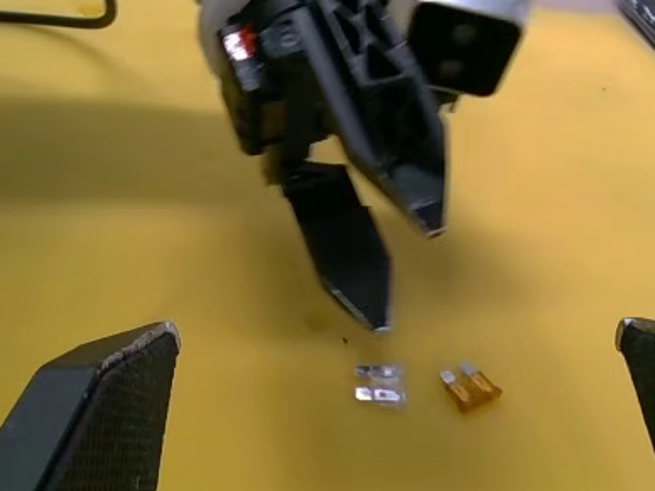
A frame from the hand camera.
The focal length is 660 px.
Which is closest to the camera between the spot at pixel (512,12) and the spot at pixel (387,86)?
the spot at pixel (387,86)

Which is closest to the camera between the spot at pixel (642,21) and the spot at pixel (294,130)?
the spot at pixel (294,130)

Which is closest to the camera between the spot at pixel (32,58) and the spot at pixel (301,95)?
the spot at pixel (301,95)

Give me the direct distance from the spot at pixel (294,130) to the spot at pixel (465,444).
0.122 m

How distant is the spot at pixel (32,58) from the spot at pixel (387,86)?
0.229 m

Find the depth of the spot at pixel (465,444).
0.225 m

